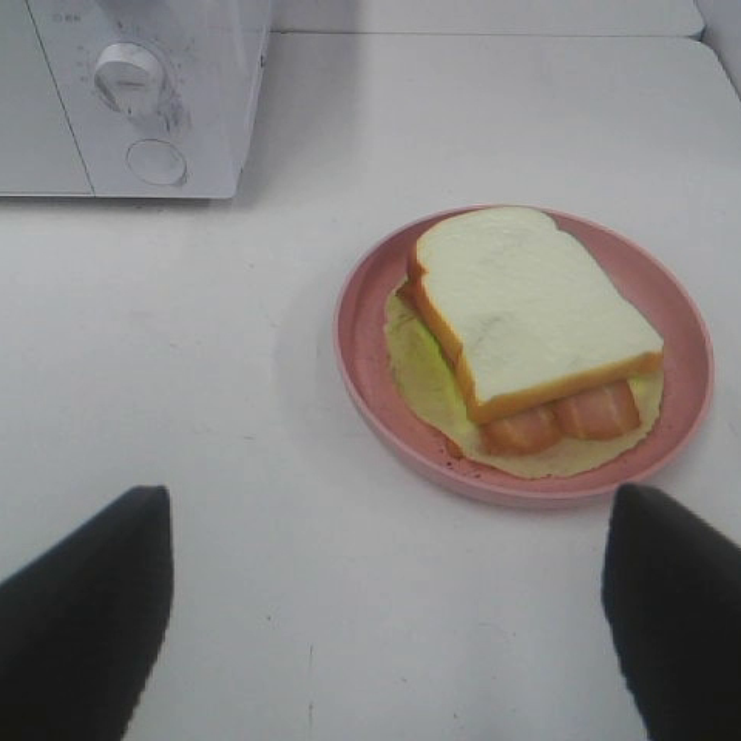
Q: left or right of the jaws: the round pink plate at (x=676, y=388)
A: right
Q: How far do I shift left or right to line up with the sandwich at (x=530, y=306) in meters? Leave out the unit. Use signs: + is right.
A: 0.081
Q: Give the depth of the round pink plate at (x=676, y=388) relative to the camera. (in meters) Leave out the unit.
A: 0.425
